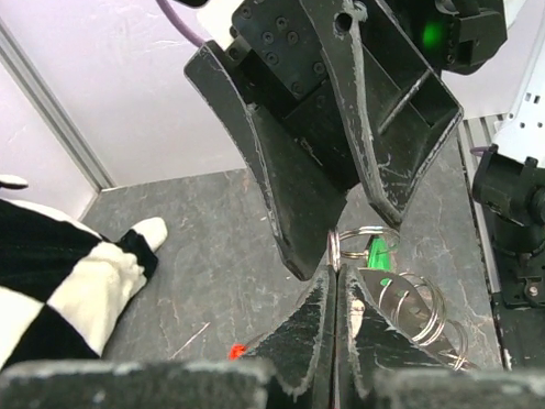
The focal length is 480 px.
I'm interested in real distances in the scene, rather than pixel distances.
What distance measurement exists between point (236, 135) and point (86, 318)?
19.47 inches

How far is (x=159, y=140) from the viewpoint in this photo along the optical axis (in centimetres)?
95.7

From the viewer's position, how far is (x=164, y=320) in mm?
688

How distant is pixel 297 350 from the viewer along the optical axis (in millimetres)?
85

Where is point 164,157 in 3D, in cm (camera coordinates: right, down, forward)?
(-20.9, -9.2, 98.3)

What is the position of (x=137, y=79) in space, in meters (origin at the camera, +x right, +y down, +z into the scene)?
(-0.231, -0.218, 0.877)

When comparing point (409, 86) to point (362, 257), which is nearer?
point (409, 86)

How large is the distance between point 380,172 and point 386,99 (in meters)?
0.043

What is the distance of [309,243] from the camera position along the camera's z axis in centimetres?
18.9

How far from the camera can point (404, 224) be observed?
0.675 m

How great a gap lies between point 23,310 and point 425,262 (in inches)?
18.91

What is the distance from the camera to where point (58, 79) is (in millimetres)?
908

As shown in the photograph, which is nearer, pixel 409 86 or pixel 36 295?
pixel 409 86

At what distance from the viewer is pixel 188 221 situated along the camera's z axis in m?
0.843

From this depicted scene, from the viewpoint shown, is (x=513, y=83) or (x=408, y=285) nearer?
(x=408, y=285)

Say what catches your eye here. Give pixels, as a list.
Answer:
- thin silver keyring (355, 241)

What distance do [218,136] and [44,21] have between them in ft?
1.076

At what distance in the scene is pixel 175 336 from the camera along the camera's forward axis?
2.159 feet
